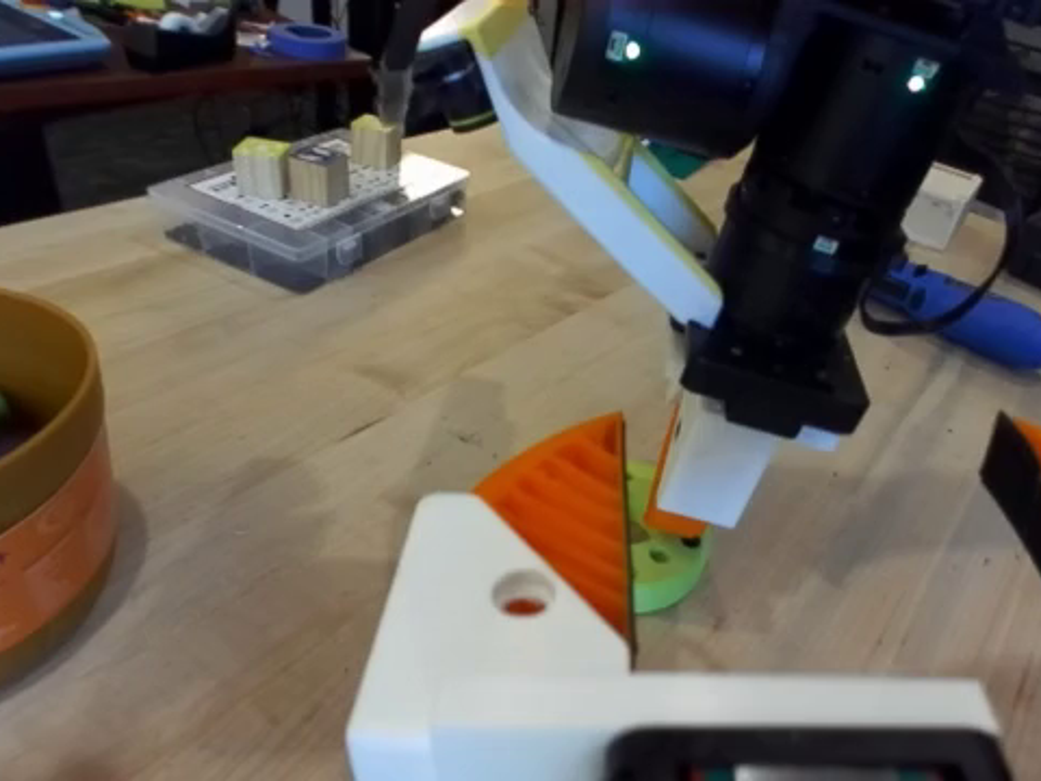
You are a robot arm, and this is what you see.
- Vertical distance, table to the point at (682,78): 22.8cm
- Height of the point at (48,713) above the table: 0.0cm
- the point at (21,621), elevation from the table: 3.1cm
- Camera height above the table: 27.6cm
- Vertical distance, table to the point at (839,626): 0.0cm
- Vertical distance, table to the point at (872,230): 18.9cm
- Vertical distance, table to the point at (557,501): 20.2cm
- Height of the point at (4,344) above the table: 7.2cm
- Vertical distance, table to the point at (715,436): 10.5cm
